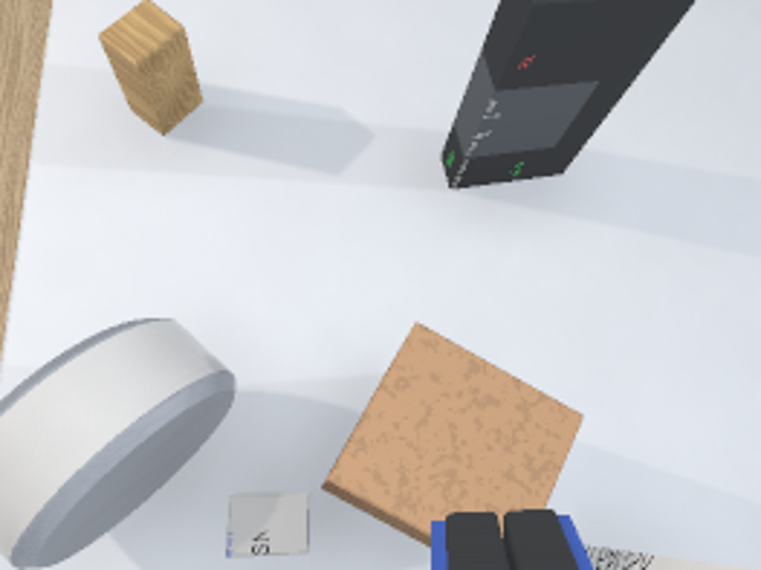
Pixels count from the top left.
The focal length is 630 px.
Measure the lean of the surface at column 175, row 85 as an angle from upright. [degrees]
Roughly 0°.

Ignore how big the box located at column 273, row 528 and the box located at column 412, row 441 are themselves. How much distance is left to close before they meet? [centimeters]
Roughly 0.5 cm.

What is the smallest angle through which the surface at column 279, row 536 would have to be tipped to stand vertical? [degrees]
Roughly 89°.

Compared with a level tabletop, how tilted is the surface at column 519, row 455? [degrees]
Roughly 0°.

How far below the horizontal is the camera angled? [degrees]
Roughly 70°.

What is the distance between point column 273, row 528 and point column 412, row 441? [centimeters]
Roughly 5.3 cm.

